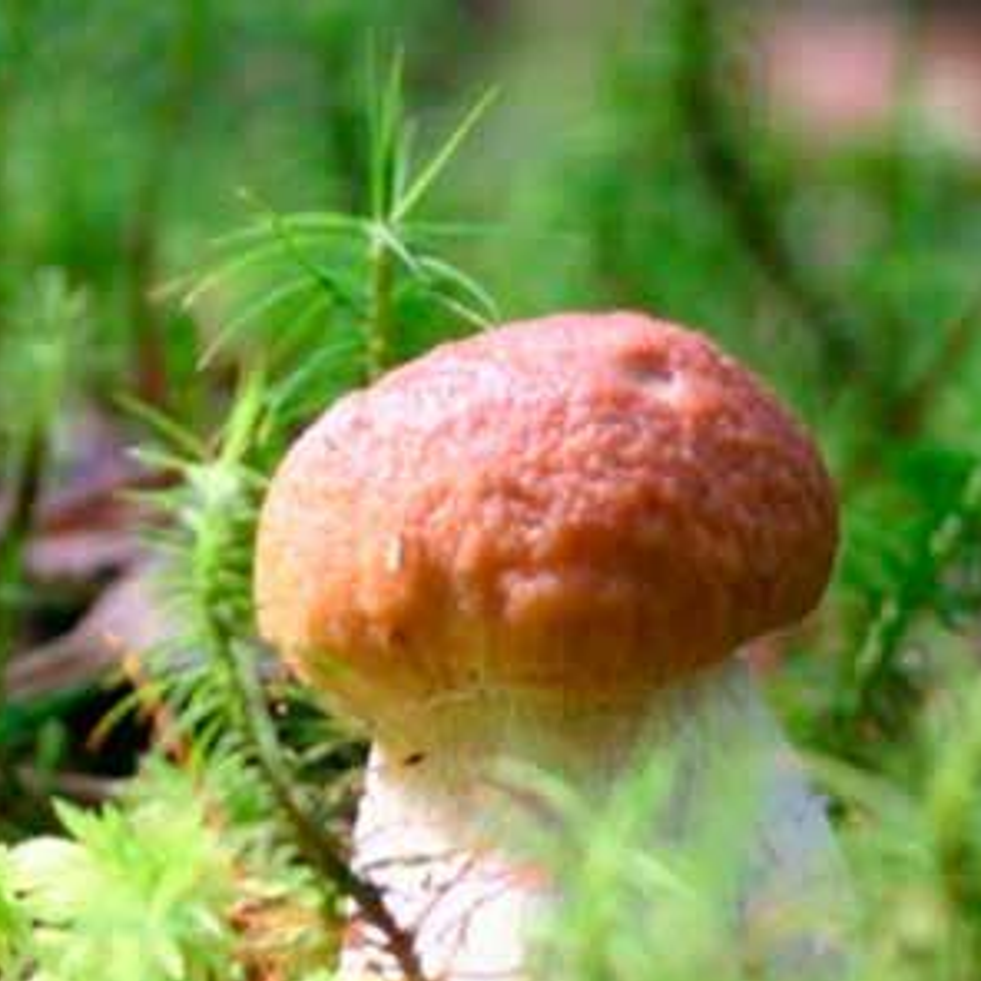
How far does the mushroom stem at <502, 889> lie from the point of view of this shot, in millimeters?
approximately 327 mm
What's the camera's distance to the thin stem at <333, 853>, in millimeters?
approximately 317 mm
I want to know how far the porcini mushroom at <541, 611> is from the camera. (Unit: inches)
approximately 13 in
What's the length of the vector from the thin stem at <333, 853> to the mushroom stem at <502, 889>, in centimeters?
approximately 2 cm
